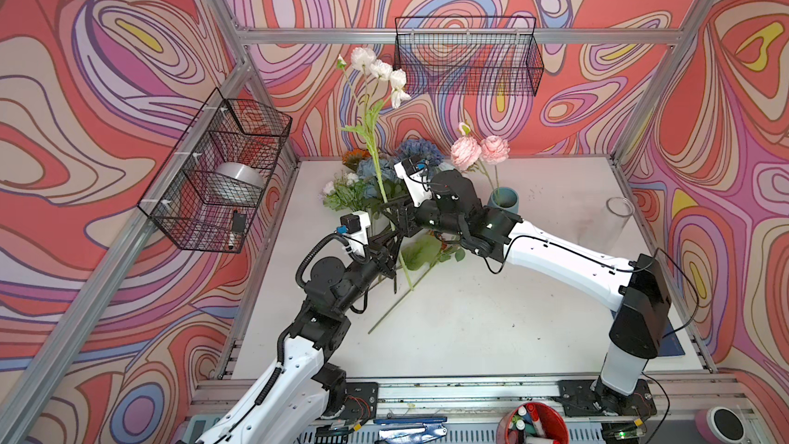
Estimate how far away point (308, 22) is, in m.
0.915
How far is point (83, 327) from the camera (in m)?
0.505
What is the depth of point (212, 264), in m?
0.837
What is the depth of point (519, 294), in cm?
91.2
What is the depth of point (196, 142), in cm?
73.5
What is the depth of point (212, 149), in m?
0.790
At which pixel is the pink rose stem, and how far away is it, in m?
(468, 153), 0.743 m
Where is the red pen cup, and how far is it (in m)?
(533, 427), 0.650 m
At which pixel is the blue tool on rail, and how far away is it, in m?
(397, 432), 0.690 m
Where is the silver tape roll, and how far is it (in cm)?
(238, 182), 71.2 cm
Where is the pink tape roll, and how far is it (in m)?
(708, 428), 0.681 m
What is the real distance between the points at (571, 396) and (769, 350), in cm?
40.8
